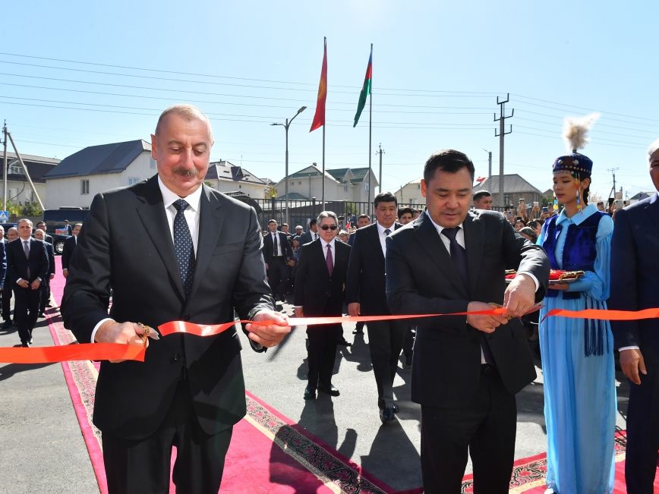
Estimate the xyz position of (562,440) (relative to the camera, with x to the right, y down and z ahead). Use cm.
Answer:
(143, 119, 292)

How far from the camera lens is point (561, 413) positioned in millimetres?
2946

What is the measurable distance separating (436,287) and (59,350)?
5.37 feet

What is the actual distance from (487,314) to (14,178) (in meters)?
62.0

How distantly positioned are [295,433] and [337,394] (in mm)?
1137

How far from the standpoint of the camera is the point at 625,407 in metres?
4.88

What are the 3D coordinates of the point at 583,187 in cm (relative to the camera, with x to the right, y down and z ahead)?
(164, -39, 306)

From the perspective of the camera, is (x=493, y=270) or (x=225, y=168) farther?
(x=225, y=168)

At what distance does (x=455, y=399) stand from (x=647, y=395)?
4.06 ft

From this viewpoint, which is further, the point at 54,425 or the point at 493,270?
the point at 54,425

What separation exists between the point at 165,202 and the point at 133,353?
0.67m

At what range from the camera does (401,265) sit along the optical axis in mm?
2317

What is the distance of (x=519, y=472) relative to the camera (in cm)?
344

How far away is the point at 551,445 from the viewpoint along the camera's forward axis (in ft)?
9.91

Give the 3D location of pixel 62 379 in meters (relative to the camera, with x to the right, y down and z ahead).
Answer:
(-3.29, 1.63, 5.70)

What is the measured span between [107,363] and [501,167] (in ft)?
88.0

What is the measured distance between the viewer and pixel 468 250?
225 cm

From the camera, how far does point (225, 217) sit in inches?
82.2

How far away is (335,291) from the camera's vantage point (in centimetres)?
591

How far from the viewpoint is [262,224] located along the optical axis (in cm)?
1868

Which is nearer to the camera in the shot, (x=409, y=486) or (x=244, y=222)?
(x=244, y=222)

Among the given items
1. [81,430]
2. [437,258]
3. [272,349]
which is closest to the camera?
[437,258]

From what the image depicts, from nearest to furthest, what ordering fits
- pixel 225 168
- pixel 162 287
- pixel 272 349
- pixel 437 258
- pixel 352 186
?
pixel 162 287, pixel 437 258, pixel 272 349, pixel 225 168, pixel 352 186
